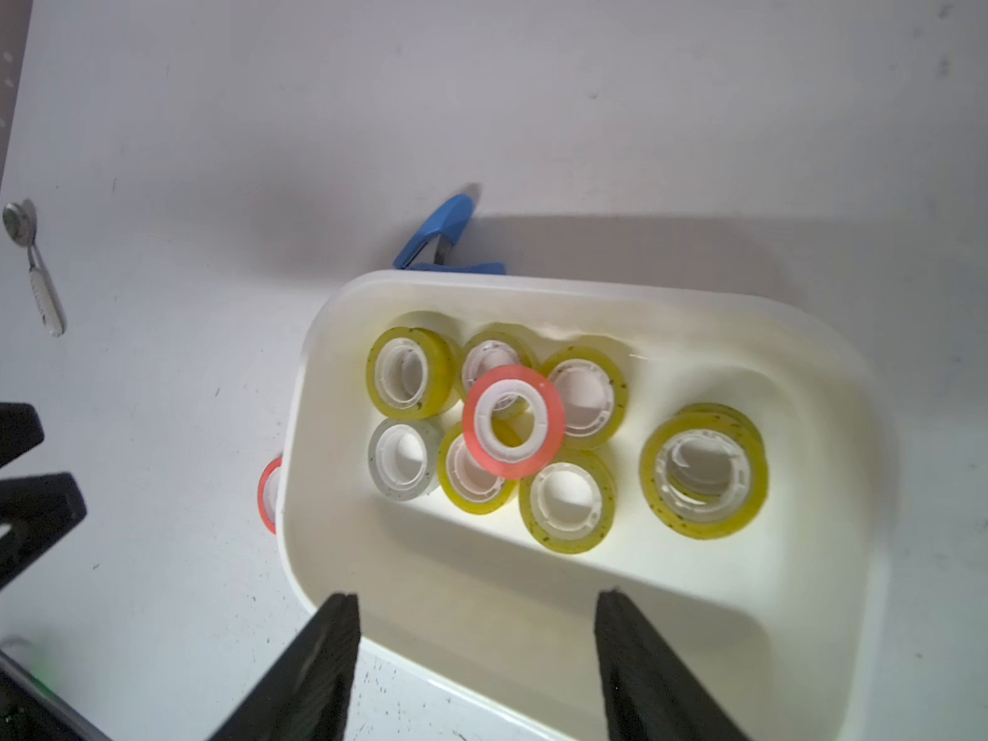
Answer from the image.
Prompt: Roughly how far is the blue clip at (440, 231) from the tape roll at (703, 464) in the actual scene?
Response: 18.1cm

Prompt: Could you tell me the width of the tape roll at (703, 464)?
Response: 5.2cm

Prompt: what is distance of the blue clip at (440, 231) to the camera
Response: 25.2cm

